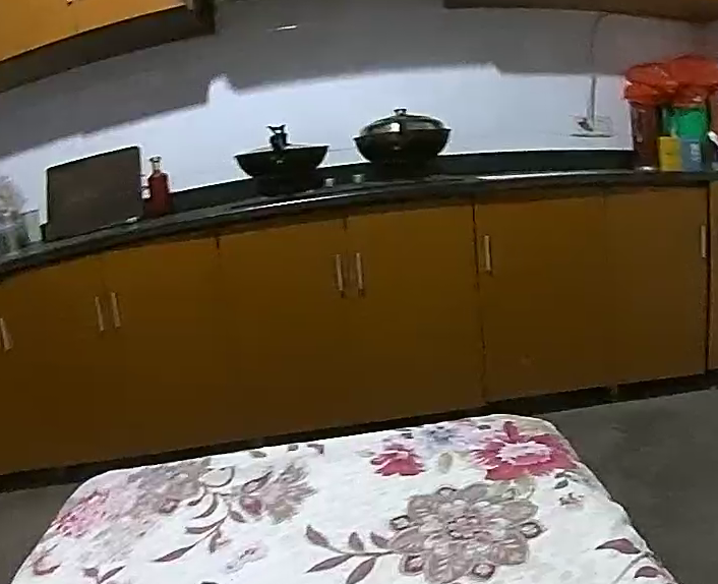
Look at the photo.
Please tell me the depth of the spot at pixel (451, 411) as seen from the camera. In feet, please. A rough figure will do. Around 6 ft
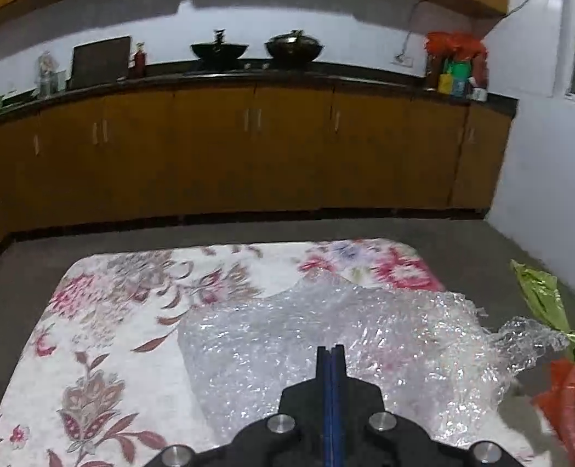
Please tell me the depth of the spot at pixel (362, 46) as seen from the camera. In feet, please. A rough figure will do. Around 6 ft
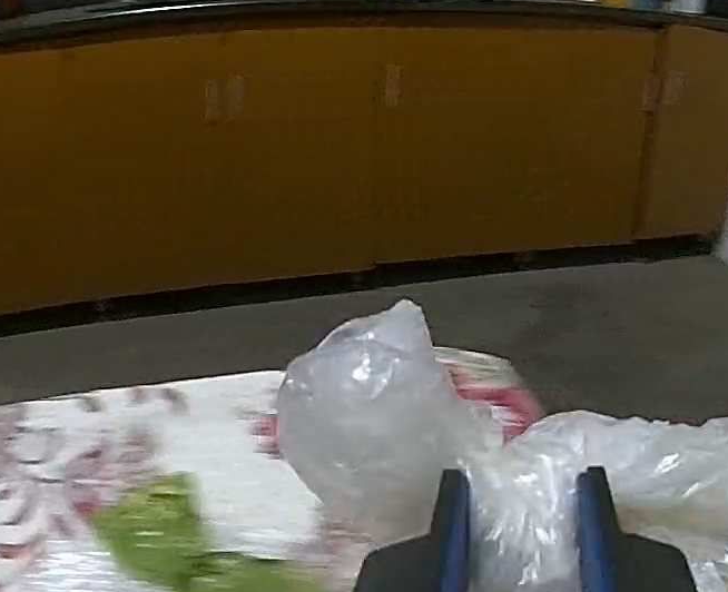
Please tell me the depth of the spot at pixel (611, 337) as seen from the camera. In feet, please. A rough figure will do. Around 5 ft
